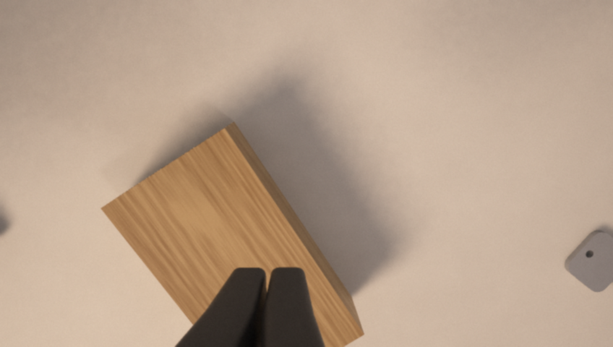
Prompt: Would moving the gripper 6 inches in its pointing direction leave it still before the block at (226, 231)? Reply YES or NO.
Response: NO

Prompt: Would moving the gripper 3 inches in its pointing direction leave it still before the key at (593, 262)? Reply YES or NO.
Response: YES

Prompt: Would moving the gripper 1.7 inches in its pointing direction leave it still before the point at (548, 210)? Reply YES or NO.
Response: YES

Prompt: Would moving the gripper 7.7 inches in its pointing direction leave it still before the point at (124, 120)? Reply YES or NO.
Response: NO

Prompt: Would moving the gripper 9 inches in its pointing direction leave it still before the point at (542, 92)? Reply YES or NO.
Response: NO

